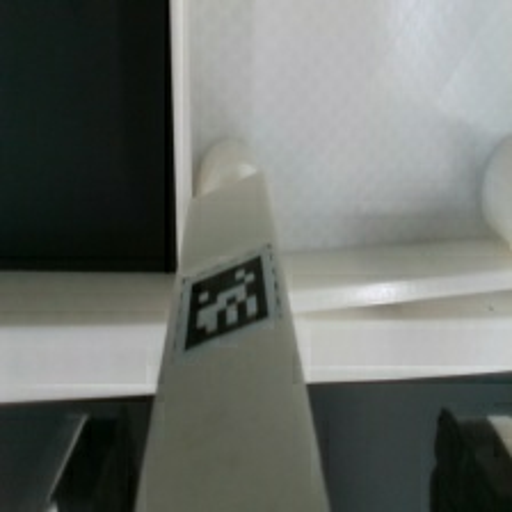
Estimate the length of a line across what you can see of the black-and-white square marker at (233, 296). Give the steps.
Real size ≈ 2.7 cm
Edge pixels: (178, 319), (276, 280)
Size in pixels = √((276 - 178)² + (319 - 280)²) = 105 px
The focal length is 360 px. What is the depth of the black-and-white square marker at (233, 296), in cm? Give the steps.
Distance from the camera = focal length × real size / size in pixels = 360 × 2.7 / 105 = 9.3 cm
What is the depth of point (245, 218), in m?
0.125
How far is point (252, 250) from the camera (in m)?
0.112
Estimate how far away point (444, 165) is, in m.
0.205
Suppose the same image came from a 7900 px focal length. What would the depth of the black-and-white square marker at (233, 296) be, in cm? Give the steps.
Distance from the camera = focal length × real size / size in pixels = 7900 × 2.7 / 105 = 203.1 cm
